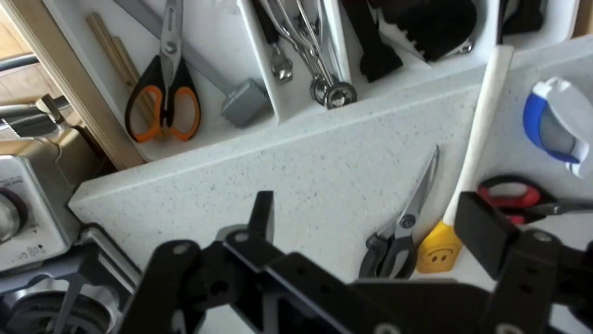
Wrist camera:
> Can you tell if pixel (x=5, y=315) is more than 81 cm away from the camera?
no
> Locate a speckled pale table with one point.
(x=208, y=195)
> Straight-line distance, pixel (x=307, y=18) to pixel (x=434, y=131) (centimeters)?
19.2 cm
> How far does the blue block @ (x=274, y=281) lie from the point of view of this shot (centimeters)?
not in this picture
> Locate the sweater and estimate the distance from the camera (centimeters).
not visible
